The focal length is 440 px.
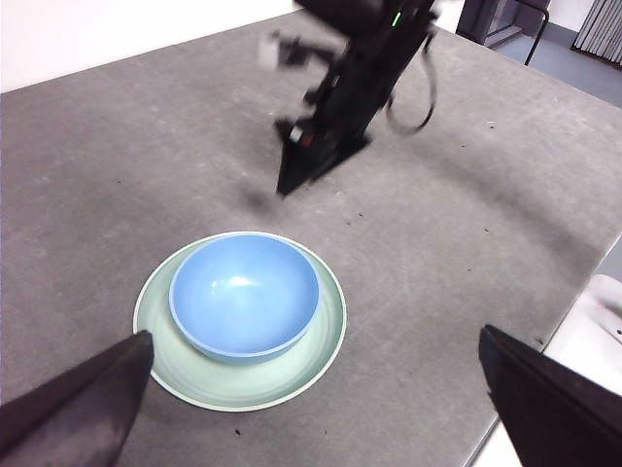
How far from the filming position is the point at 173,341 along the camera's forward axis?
405 mm

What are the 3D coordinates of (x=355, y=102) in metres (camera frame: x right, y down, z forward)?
(0.036, -0.130, 0.436)

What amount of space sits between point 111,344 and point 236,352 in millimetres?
118

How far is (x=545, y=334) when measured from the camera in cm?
47.7

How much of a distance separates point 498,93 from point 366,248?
50.1cm

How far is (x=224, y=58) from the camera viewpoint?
0.813 metres

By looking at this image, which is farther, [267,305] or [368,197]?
[368,197]

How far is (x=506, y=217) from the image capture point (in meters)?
0.598

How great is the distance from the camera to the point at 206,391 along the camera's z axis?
0.381 metres

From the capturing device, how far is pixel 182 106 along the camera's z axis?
0.693m

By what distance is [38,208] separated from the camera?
1.698 feet

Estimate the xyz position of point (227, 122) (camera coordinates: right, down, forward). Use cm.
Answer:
(-13.9, -17.2, 67.7)

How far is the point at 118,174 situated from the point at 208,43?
39.9 cm

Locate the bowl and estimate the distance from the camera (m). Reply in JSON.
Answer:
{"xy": [243, 292], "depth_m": 0.461}

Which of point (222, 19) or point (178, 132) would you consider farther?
point (222, 19)

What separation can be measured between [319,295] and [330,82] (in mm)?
207

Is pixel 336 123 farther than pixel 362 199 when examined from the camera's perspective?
No

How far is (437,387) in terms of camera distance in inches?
16.58
